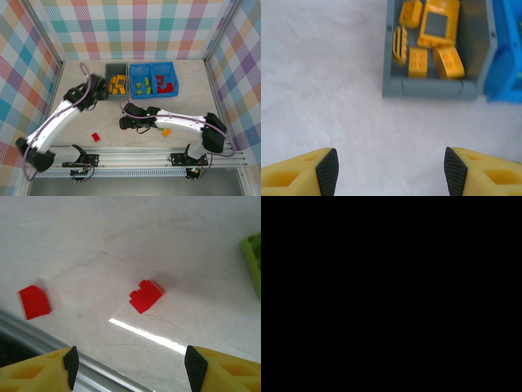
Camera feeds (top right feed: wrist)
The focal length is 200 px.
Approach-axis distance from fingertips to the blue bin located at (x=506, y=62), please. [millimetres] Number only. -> 197
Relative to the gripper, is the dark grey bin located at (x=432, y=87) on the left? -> no
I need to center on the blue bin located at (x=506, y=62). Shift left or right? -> right
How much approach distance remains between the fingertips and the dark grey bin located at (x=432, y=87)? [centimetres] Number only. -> 20.1
